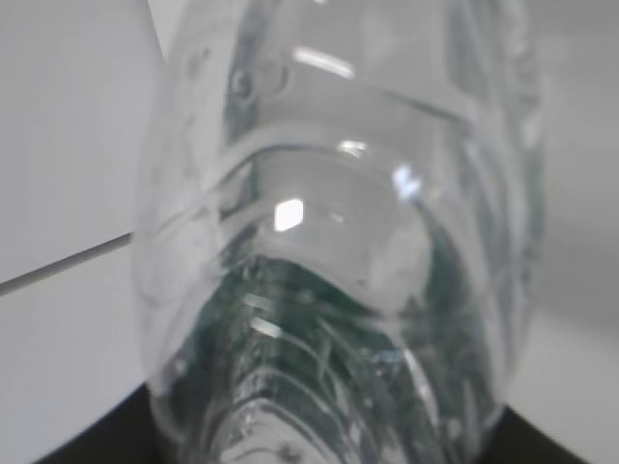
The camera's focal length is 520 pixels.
<question>Depth estimate for pixel (45, 209), please.</question>
<answer>Looks like 337 mm.</answer>
<question>Say which is nearer to the lens: pixel (106, 402) or pixel (511, 386).</question>
<answer>The nearer one is pixel (511, 386).</answer>
<question>Depth estimate for pixel (589, 131), please.</question>
<answer>The camera is 167 mm from pixel (589, 131).</answer>
<question>Any idea how far pixel (47, 206) is from pixel (589, 291)?</question>
<answer>I'd say 310 mm.</answer>
<question>Tell me how much more distant pixel (47, 206) is than pixel (589, 291).</question>
<answer>The gap is 148 mm.</answer>
<question>what is distance between pixel (106, 402) and pixel (45, 209)</question>
<answer>Roughly 150 mm.</answer>
<question>How much distance lies between pixel (589, 131) and pixel (511, 386), point to point?</question>
<answer>I get 119 mm.</answer>
